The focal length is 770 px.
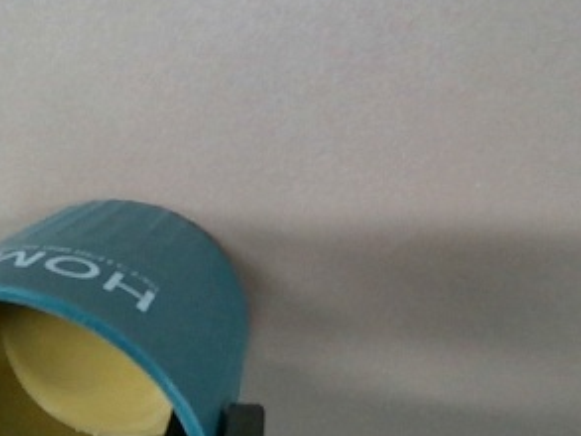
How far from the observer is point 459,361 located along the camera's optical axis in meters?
0.224

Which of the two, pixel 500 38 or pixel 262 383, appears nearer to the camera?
pixel 500 38

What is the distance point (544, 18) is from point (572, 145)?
3.5cm

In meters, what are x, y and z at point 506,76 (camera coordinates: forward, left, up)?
(0.207, -0.058, 0.039)

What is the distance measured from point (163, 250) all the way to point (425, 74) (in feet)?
0.282

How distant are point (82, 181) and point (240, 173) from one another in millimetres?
47

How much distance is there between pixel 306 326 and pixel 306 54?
0.255 ft

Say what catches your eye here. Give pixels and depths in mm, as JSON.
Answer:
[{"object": "cup", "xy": [8, 367], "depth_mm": 214}]

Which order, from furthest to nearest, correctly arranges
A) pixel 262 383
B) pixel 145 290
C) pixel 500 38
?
pixel 262 383, pixel 500 38, pixel 145 290

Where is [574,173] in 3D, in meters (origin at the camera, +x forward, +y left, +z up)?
(0.211, -0.077, 0.012)

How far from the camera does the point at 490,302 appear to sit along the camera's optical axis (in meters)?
0.220

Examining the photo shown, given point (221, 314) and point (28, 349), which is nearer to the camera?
point (221, 314)

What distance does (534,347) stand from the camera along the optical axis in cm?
22.1

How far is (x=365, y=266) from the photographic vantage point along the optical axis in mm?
220

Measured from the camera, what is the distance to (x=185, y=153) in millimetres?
218

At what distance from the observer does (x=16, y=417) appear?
8.16 inches

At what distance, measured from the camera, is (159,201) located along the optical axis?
0.221 metres

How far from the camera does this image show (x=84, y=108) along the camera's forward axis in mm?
218
